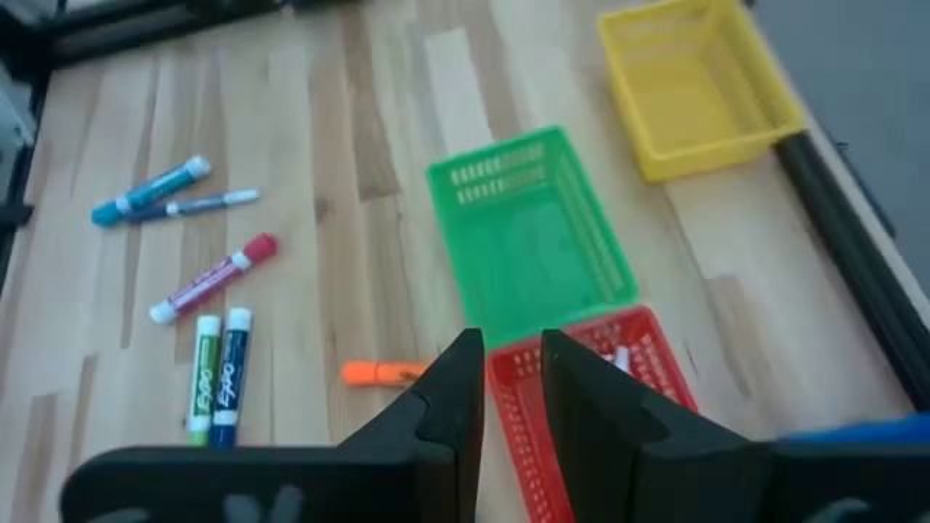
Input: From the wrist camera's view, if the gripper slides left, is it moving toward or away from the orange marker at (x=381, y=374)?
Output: toward
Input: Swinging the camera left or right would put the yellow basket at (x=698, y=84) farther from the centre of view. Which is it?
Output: left
